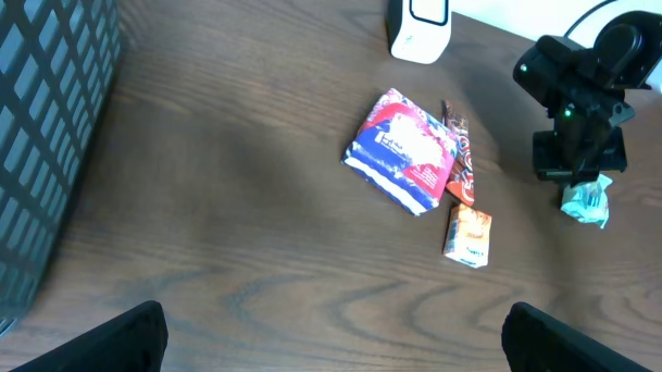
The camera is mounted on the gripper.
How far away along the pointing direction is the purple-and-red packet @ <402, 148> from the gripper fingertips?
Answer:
About 37.4 cm.
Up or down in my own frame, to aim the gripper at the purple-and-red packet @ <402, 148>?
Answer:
Move the gripper down.
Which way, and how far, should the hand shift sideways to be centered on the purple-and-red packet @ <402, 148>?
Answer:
Should be 9.1 cm right.
